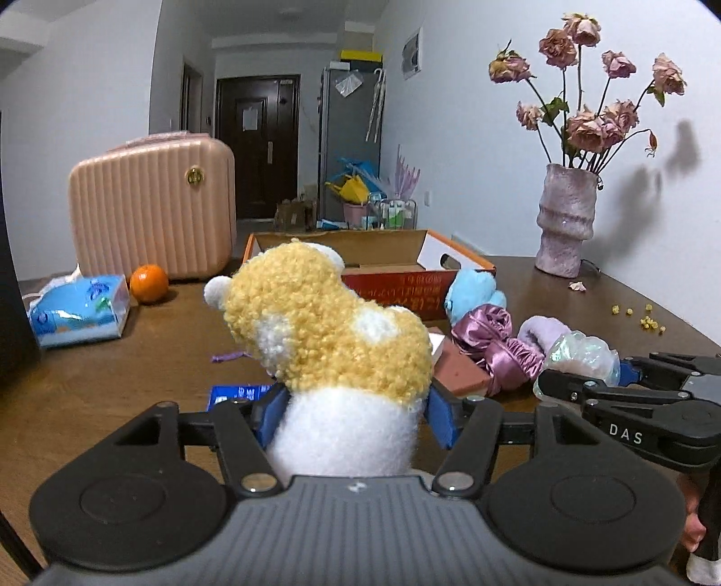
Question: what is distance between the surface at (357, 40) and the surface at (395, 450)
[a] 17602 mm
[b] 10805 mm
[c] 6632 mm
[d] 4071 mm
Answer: d

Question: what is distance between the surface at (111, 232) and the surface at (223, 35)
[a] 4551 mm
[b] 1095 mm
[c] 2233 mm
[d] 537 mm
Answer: a

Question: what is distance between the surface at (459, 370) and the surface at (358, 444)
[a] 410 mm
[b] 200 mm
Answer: b

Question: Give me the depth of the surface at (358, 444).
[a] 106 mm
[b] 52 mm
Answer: a

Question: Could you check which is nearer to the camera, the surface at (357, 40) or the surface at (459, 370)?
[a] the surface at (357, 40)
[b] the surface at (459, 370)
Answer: b

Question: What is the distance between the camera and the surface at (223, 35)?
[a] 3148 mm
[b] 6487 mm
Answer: a

